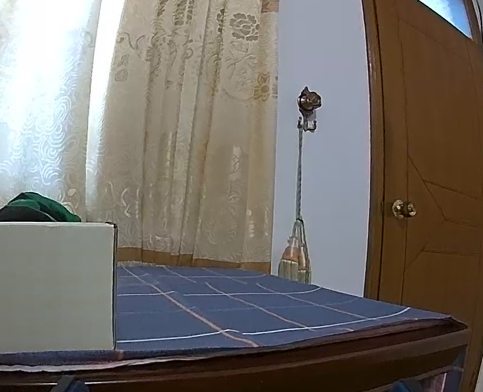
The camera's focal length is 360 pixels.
The point at (361, 215) is how far from the door at (428, 153)?
41.9 cm

Find the real distance, not the image one, between the point at (199, 127) and the point at (183, 186).
13.8 cm

Which one is less deep in the scene, the door at (428, 153) or the point at (232, 258)?
the point at (232, 258)

Can you tell if the point at (348, 218) is closer to the camera than the point at (262, 203)? True or false?
false

I'd like the distance from the camera to the point at (361, 215).
104.2 cm

does the point at (186, 327) exceed 10 cm in distance from the camera
True or false?
true

